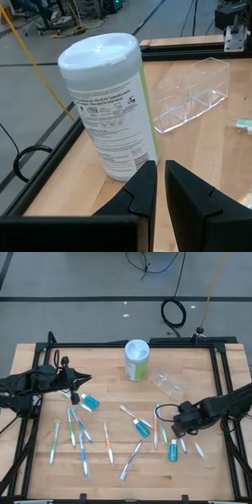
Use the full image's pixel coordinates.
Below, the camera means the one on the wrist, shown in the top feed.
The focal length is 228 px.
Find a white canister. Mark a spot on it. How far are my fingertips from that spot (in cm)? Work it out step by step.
Where the fingertips would meet: at (158, 167), depth ≈ 11.0 cm
White canister: at (107, 105), depth ≈ 28.0 cm
Forward = object depth − fingertip depth = 28.0 − 11.0 = 17.0 cm
Right of the fingertips ≈ -4.7 cm
Down from the fingertips ≈ -4.7 cm
Distance = √(forward² + right² + down²) = √(17.0² + (-4.7)² + (-4.7)²) = 18.3 cm
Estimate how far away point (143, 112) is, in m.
0.312
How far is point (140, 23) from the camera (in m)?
3.805
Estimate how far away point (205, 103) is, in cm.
49.7
